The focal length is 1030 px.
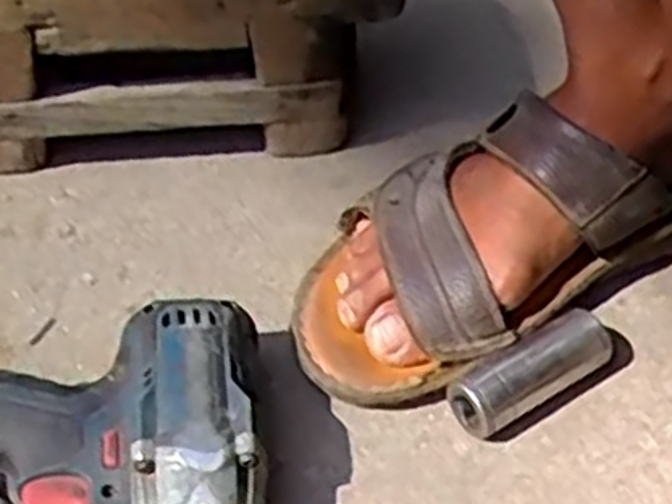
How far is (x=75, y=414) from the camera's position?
1.371 feet

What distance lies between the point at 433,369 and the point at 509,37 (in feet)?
0.814

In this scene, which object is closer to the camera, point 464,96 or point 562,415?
point 562,415

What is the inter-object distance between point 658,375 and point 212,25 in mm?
271

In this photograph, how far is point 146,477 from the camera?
15.72 inches

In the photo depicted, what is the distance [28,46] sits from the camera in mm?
479

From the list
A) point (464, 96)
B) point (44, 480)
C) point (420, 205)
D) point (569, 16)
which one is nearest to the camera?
point (44, 480)

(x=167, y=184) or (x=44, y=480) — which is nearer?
(x=44, y=480)

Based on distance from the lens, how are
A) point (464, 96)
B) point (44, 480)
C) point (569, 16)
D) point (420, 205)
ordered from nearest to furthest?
point (44, 480) → point (569, 16) → point (420, 205) → point (464, 96)

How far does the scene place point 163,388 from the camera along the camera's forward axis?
41.6cm

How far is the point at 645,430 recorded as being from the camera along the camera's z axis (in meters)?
0.474

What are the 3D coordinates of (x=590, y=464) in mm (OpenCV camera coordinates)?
(116, 97, 463)

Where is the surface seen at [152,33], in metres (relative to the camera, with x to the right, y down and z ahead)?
(-0.086, -0.102, 0.487)

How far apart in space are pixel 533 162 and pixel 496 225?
3.5 centimetres

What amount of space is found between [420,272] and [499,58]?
19.8cm

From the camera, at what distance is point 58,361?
48.3cm

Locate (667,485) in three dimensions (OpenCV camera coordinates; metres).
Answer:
(0.150, 0.106, 0.457)

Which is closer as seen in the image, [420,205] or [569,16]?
[569,16]

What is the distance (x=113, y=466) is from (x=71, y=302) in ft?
0.393

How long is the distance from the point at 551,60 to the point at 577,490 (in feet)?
0.947

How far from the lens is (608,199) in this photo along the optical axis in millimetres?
475

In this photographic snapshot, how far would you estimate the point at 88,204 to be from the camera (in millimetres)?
536

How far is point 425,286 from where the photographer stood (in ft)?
1.567
